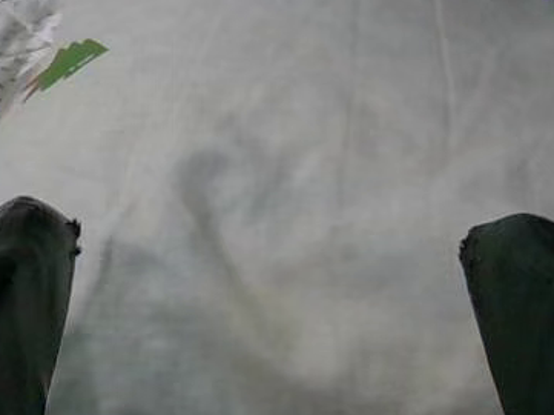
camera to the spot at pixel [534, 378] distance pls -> 85 mm
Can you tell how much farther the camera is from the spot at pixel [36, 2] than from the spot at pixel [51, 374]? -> 524 mm
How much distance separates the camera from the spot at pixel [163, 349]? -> 202 mm
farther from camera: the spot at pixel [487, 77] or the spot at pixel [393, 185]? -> the spot at pixel [487, 77]
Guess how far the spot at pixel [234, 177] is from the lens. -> 212 mm
